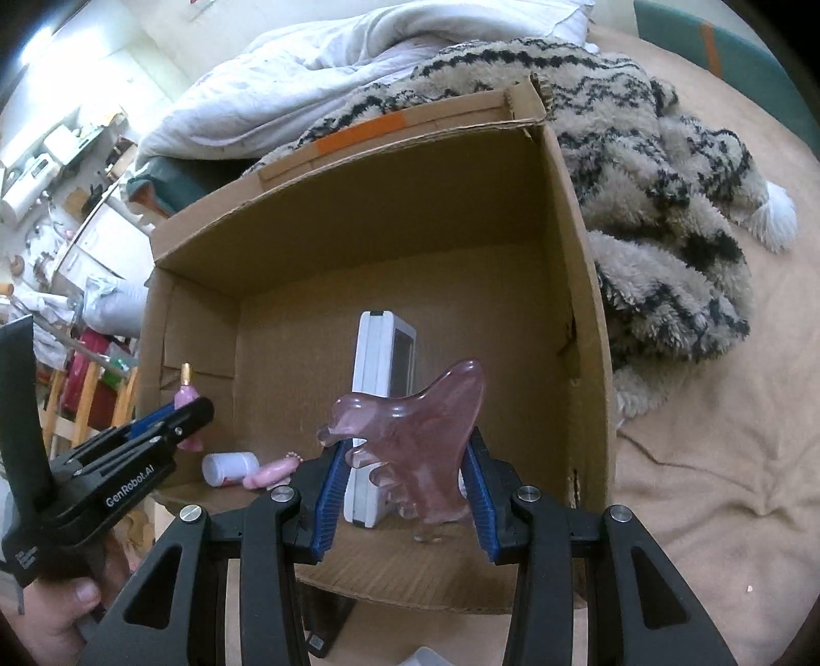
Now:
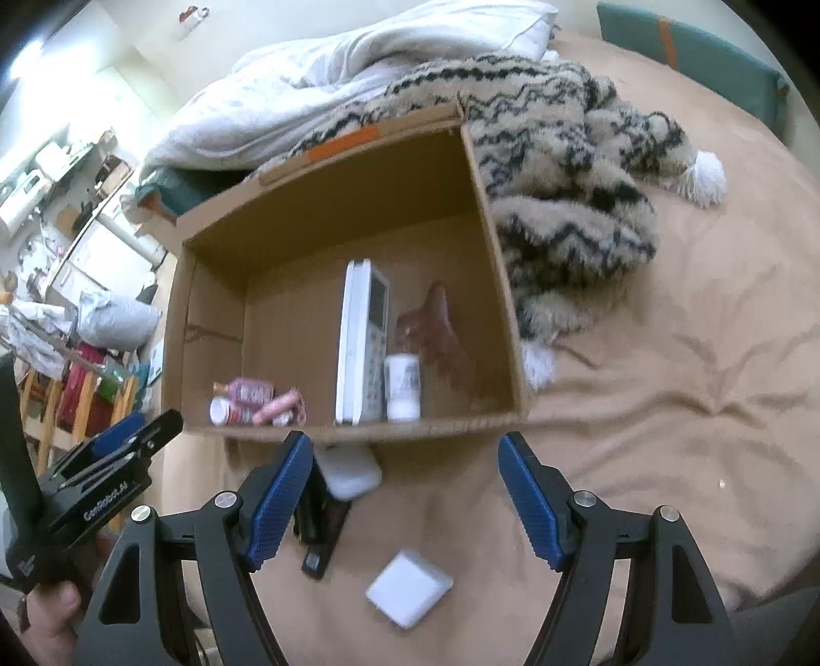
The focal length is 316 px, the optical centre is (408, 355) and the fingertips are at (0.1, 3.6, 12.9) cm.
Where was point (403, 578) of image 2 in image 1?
out of view
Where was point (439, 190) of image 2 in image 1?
[493, 211]
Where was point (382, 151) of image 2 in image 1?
[418, 150]
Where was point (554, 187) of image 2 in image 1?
[637, 222]
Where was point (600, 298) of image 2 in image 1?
[674, 374]
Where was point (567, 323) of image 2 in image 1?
[637, 410]
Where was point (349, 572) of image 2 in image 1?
[357, 655]
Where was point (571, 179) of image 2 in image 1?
[660, 214]
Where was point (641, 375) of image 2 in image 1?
[704, 477]
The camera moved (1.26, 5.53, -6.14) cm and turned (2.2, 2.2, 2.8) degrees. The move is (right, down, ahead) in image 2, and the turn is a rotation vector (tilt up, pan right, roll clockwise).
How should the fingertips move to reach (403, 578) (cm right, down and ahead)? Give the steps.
Same point in image 1: out of view, so can't triangulate
Estimated depth ~ 16.4 cm
Right of the camera ~ -0.3 cm
Down from the camera ~ 14.1 cm
From the fingertips = (right, down, depth) - fingertips = (-0.3, 14.1, 16.4) - (0.1, 3.6, 12.9) = (-0.4, 10.5, 3.5) cm
Is that point where the fingertips would close? no
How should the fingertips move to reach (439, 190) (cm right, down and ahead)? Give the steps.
Same point in image 1: (493, 211)
Lens distortion: too large to triangulate
Estimated depth ~ 22.8 cm
Right of the camera ~ 2.6 cm
Down from the camera ~ -13.3 cm
From the fingertips = (right, down, depth) - fingertips = (2.6, -13.3, 22.8) - (0.1, 3.6, 12.9) = (2.5, -16.9, 9.9) cm
Is that point where the fingertips would close? no
